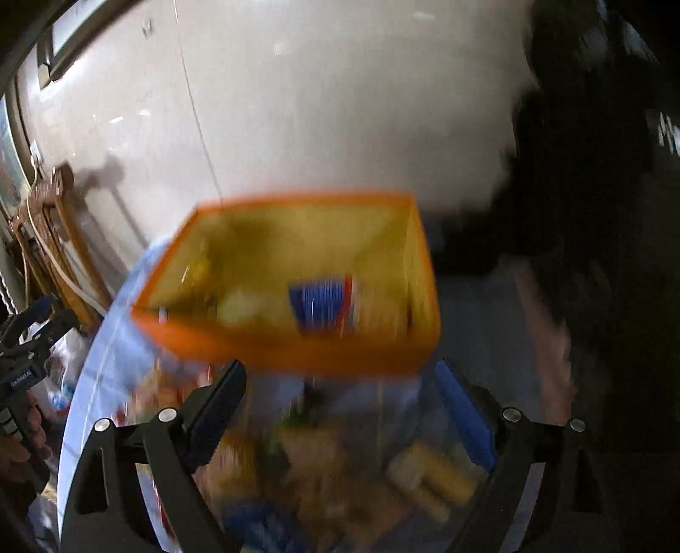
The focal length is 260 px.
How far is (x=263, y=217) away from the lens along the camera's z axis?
0.37 meters

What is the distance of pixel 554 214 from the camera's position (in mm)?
266

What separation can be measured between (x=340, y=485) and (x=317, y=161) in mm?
401

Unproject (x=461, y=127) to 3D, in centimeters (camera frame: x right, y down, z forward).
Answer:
(16.8, -22.5, 28.8)

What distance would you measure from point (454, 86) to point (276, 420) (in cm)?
46.9

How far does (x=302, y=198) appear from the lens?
34.6 cm

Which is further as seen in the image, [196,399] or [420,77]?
[420,77]

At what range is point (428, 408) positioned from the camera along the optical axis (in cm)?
26.0

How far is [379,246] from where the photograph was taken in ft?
1.30

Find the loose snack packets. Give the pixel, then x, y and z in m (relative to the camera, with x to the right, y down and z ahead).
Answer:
[340,480], at (-0.001, 0.158, 0.176)

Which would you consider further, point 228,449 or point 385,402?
point 385,402

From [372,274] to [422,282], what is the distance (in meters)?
0.14

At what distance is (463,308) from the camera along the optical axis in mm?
343

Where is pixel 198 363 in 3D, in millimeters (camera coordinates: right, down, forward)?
(-192, 99, 305)

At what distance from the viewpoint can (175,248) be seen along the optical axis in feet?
1.03

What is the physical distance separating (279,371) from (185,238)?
0.24 m

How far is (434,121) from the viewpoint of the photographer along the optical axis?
0.29 meters

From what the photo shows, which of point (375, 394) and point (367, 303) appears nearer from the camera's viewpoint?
point (375, 394)
